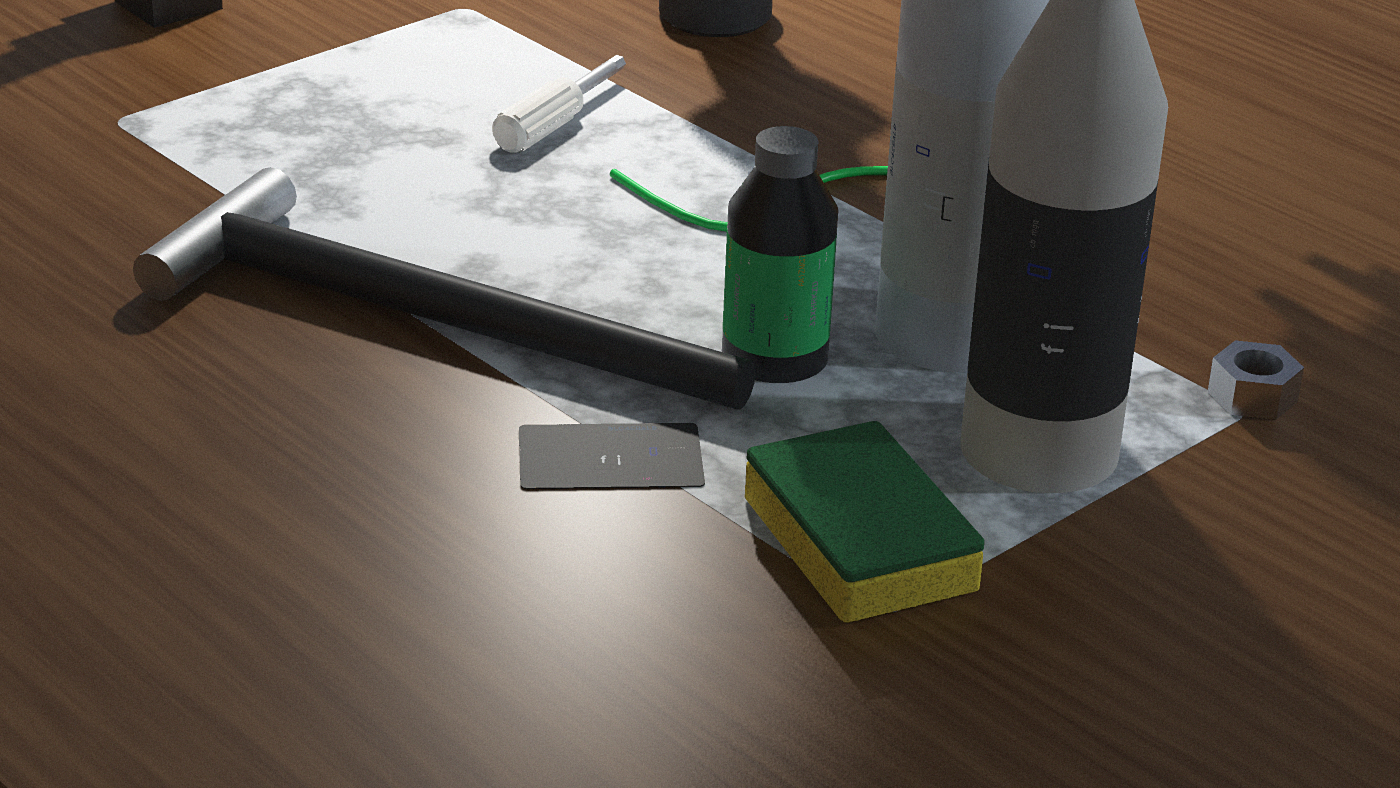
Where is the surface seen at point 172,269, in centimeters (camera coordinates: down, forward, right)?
(-6.3, 136.0, -26.8)

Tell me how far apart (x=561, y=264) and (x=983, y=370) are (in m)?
0.279

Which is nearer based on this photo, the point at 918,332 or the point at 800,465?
the point at 800,465

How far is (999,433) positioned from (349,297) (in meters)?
0.356

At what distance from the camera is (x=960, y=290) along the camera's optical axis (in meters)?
1.315

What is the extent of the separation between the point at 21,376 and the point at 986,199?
47.8cm

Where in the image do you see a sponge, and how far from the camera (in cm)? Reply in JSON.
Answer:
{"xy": [863, 521], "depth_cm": 117.7}

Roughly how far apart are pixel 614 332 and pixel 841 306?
0.461ft

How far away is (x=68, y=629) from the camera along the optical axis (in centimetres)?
113.9

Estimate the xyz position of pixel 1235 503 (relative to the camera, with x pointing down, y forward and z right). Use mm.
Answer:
(51, 1250, 250)

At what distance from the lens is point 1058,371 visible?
47.86 inches

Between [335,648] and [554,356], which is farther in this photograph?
[554,356]

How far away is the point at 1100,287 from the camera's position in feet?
3.919

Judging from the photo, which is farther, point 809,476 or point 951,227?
point 951,227

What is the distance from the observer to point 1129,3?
1.151 m

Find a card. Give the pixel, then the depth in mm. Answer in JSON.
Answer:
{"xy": [610, 456], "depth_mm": 1264}

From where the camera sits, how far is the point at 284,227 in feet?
4.575

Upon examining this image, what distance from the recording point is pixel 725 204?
1.483 metres

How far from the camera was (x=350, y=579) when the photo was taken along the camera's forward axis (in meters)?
1.176
